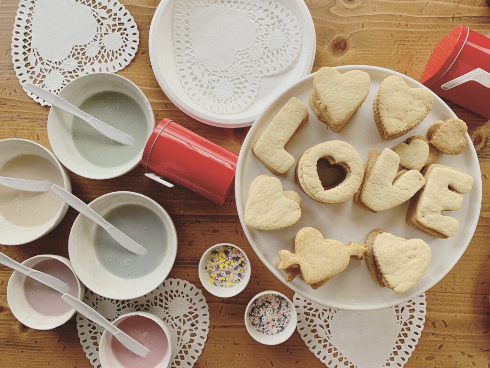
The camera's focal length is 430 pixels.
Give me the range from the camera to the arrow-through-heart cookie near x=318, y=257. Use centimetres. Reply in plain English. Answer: The arrow-through-heart cookie near x=318, y=257 appears at a camera distance of 51.7 cm.
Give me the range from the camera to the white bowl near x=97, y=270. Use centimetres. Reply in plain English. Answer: The white bowl near x=97, y=270 appears at a camera distance of 63.5 cm.
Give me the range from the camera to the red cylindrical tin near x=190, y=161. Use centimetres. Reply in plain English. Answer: The red cylindrical tin near x=190, y=161 appears at a camera distance of 58.8 cm.
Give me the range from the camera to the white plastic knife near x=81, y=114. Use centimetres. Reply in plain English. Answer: The white plastic knife near x=81, y=114 appears at a camera distance of 60.6 cm.
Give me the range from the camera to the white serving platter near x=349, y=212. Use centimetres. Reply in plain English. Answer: The white serving platter near x=349, y=212 appears at a camera distance of 54.1 cm.
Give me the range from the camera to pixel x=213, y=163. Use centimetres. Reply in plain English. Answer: Pixel x=213, y=163 appears at a camera distance of 58.8 cm.
